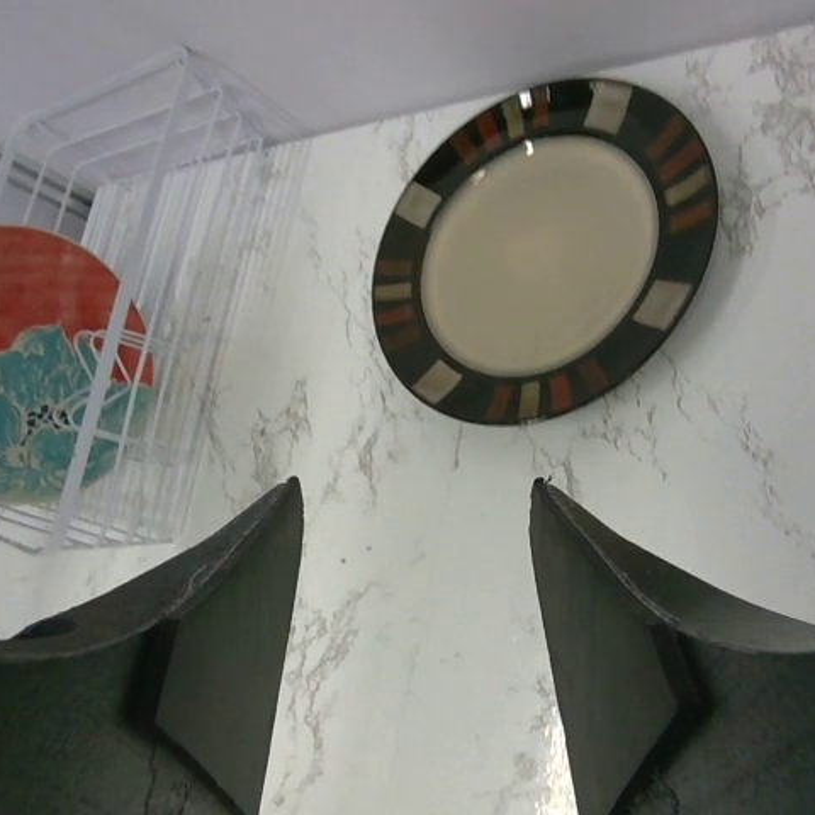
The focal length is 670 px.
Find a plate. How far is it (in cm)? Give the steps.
Pixel: (545, 253)
Edge pixels: (407, 387), (681, 113)
Size in pixels = √((681 − 407)² + (387 − 113)²) = 387 px
Physical size ≈ 22.0 cm
Depth = focal length × physical size / size in pixels = 670 × 22.0 / 387 = 38.1 cm
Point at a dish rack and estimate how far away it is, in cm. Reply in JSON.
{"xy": [201, 202], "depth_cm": 66.0}
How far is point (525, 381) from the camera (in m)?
0.386
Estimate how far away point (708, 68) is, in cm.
38.8
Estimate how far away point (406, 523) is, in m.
0.427
